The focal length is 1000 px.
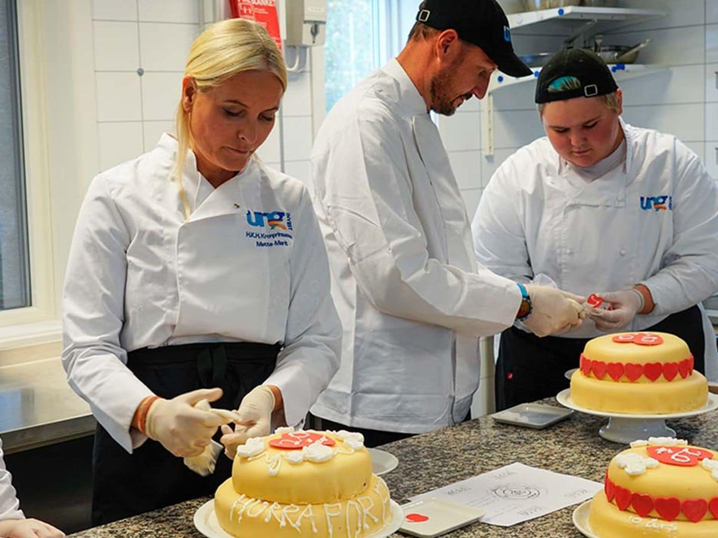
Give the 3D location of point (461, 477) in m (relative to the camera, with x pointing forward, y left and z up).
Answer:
(1.58, -0.16, -0.33)

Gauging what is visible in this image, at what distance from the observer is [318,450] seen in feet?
4.08

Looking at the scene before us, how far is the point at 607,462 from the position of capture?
1.65 m

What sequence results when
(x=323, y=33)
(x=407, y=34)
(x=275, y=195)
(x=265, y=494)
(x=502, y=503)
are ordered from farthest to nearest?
(x=407, y=34) → (x=323, y=33) → (x=275, y=195) → (x=502, y=503) → (x=265, y=494)

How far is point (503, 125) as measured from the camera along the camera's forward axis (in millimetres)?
4146

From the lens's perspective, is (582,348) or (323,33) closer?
(582,348)

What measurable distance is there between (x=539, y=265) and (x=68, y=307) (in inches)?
49.4

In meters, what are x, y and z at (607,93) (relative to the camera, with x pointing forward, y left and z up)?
(2.33, -0.57, 0.41)

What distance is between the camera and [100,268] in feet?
5.23

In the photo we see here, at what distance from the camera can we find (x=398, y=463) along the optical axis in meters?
1.66

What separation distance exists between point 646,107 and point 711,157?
348 millimetres

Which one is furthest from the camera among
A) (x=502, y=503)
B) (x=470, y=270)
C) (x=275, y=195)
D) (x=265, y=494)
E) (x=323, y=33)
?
(x=323, y=33)

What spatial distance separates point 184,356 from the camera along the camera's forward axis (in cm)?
162

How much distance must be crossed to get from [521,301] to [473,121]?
2110mm

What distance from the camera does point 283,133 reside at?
10.4 ft

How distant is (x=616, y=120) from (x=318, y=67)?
1.18 metres

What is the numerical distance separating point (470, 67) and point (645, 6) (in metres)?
2.33

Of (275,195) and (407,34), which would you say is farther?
(407,34)

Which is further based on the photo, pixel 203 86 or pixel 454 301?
pixel 454 301

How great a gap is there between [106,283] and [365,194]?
58 centimetres

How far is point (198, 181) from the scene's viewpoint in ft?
5.48

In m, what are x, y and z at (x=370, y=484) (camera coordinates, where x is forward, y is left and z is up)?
(1.27, -0.01, -0.27)

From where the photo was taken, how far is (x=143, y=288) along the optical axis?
1.61 metres
